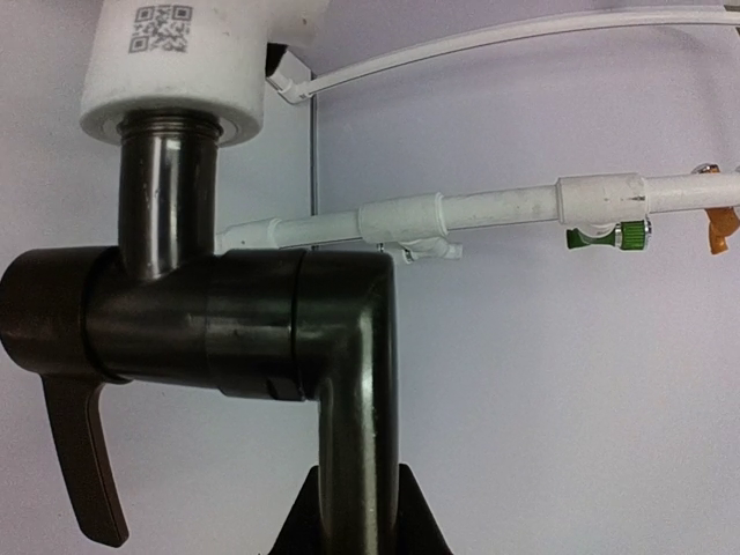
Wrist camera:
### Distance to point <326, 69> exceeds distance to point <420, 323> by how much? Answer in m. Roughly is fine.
0.14 meters

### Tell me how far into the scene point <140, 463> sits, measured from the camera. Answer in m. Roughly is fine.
0.36 meters

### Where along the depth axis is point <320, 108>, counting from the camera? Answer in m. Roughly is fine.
0.82 meters

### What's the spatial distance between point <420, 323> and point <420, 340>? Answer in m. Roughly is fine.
0.03 meters

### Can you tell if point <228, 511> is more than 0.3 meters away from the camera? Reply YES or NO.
YES

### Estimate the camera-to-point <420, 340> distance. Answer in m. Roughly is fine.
0.68 meters

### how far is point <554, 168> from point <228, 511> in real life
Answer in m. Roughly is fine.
0.73 meters

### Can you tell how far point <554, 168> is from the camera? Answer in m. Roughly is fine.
0.61 meters

